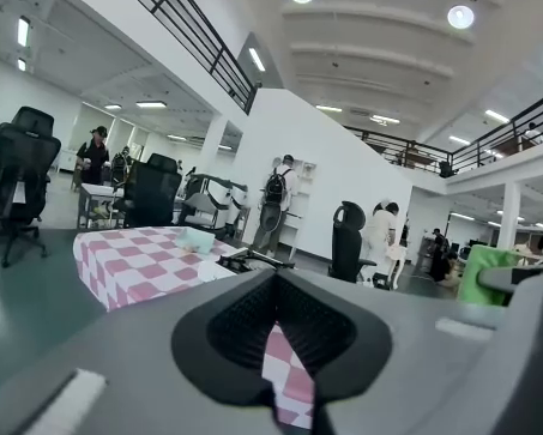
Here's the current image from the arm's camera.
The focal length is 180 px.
1. Point x=331, y=237 closer than point x=138, y=132? Reply YES or NO.
YES
2. Depth of point x=362, y=104 from the viewer? In metres, please. Tell me briefly.
Close to 6.01 meters.
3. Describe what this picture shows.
A wide-angle view past a black gripper shows a bright, high-ceilinged workspace with office chairs, a table with a pink and white checked covering, and several people in the background.
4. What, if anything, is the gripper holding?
The gripper doesn't appear to be holding anything.
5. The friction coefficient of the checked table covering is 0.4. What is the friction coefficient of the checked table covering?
The checked table covering has a friction coefficient of 0.4.
6. I want the one farther from the camera, point x=119, y=275 or point x=308, y=26. Tell me briefly.
Point x=308, y=26 sits farther back.
7. Tell which is farther away: point x=283, y=153 or the spot @ x=247, y=261. Tell me briefly.
Point x=283, y=153, it's more distant.
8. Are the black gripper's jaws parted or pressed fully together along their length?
parted, with a gap between them
